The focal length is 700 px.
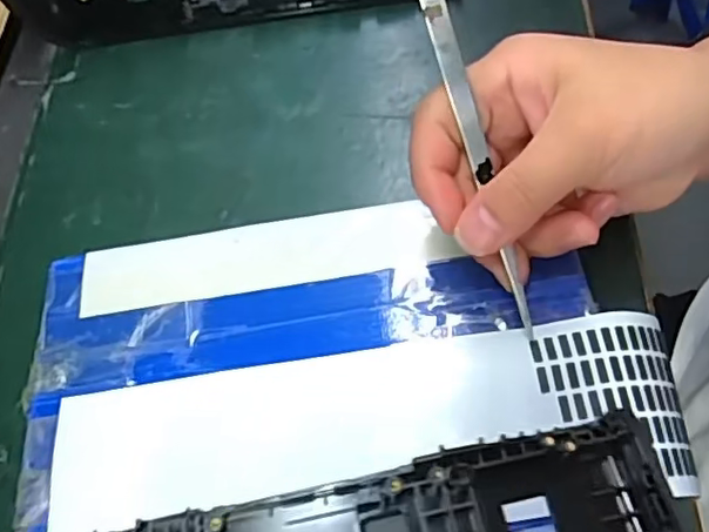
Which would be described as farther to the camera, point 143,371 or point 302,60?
point 302,60

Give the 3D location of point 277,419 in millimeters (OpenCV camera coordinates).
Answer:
(-25, 53, 246)

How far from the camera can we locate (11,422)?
0.895 feet

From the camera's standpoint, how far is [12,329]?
0.29 meters

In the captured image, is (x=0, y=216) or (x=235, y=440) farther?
(x=0, y=216)

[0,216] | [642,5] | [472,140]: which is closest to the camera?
[472,140]

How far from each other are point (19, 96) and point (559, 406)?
0.29 meters

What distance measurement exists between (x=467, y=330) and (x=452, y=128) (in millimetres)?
73

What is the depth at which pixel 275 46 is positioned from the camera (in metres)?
0.35

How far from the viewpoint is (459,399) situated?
240mm

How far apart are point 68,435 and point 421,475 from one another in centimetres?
15.3

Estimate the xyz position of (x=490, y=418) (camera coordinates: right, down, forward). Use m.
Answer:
(0.047, 0.052, 0.236)

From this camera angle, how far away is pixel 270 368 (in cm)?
25.5

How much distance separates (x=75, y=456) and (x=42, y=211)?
119 millimetres

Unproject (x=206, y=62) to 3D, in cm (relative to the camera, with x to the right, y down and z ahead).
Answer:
(-7.0, -9.9, 34.9)

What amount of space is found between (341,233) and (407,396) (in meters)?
0.08

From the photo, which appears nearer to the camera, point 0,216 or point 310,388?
point 310,388

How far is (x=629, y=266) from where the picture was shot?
26.5cm

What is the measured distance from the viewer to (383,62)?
1.097ft

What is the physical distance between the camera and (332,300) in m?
0.27

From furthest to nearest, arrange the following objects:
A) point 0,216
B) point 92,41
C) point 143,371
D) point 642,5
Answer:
point 642,5
point 92,41
point 0,216
point 143,371

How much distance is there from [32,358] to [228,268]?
0.08 meters

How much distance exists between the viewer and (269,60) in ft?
1.13
